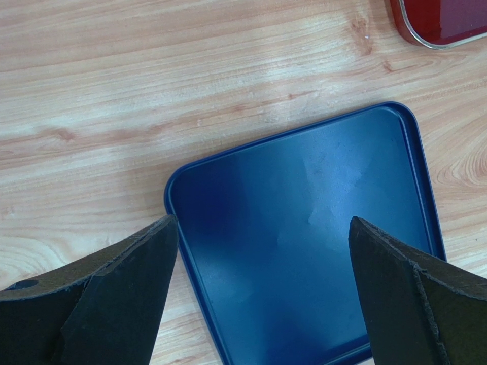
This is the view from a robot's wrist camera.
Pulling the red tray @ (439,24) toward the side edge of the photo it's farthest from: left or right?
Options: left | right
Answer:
left
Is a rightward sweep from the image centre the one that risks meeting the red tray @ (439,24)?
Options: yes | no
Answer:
yes
